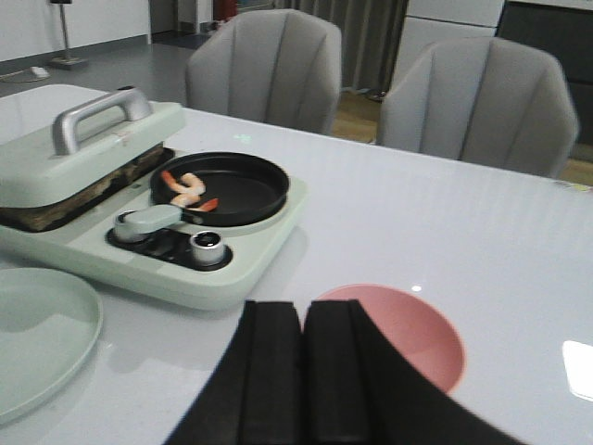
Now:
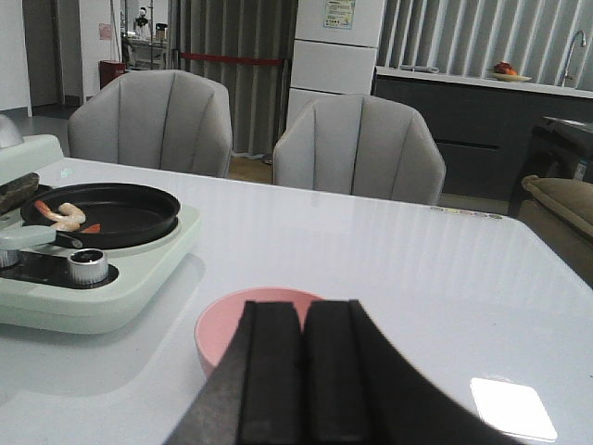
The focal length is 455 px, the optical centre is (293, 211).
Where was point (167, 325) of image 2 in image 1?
hidden
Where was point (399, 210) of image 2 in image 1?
[519, 185]
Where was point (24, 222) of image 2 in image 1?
[152, 193]
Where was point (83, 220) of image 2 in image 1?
[203, 191]
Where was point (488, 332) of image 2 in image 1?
out of view
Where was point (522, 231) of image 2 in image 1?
out of view
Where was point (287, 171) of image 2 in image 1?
[395, 127]
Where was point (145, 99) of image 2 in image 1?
[256, 42]
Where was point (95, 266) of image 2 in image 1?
[214, 250]
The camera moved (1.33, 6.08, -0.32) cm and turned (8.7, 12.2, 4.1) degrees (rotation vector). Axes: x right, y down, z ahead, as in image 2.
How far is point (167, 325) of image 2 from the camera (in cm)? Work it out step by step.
Match in image 1: hidden, so can't triangulate
Depth by eye ≈ 44.9 cm
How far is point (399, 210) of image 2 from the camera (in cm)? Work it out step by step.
Match in image 1: (519, 185)
Lens distortion: small
Without the rotation = (519, 185) rotated by (-8.7, -12.2, -4.1) degrees = (408, 242)
Disparity in y = 242 - 210 = 32 px
Pixels from centre = 242 - 211 = 31 px
Depth = (focal length × move down - pixels from centre × move ahead) / disparity = (455 × 6.08 - 31 × (-0.32)) / 32 = (2766.4 - (-9.92)) / 32 = 2776.32 / 32 = 86.8 cm
